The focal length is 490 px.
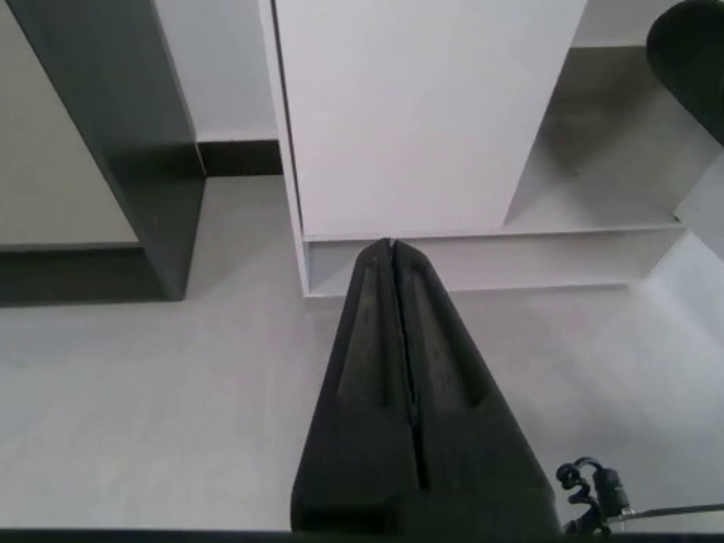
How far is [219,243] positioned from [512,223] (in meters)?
0.416

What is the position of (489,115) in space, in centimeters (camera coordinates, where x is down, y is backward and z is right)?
(-14.6, -46.2, 11.9)

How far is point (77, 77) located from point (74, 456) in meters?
0.424

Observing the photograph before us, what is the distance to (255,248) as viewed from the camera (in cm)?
73.2

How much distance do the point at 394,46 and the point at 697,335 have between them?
1.896ft

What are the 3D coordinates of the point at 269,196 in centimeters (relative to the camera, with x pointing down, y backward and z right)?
(-12.1, -79.8, -15.1)

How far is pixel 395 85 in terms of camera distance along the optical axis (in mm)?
431

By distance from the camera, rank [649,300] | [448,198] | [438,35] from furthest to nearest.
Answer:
[649,300]
[448,198]
[438,35]

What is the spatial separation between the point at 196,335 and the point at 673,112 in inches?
26.27

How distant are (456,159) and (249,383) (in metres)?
0.370

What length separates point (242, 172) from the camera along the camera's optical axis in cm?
81.6

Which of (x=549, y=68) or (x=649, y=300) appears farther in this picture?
(x=649, y=300)

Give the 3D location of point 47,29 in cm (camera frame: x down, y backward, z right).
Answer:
(-19.3, -38.5, -25.0)

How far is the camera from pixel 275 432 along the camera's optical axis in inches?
23.22

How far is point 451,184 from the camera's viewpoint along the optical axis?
0.529 meters

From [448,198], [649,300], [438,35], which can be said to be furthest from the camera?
[649,300]

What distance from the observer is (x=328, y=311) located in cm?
67.8

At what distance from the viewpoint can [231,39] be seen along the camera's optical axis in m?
0.654

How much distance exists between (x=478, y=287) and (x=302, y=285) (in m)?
0.241

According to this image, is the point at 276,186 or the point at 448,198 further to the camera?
the point at 276,186

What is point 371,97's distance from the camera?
43.9 cm

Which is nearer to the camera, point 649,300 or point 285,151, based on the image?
point 285,151

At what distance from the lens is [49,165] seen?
473 mm
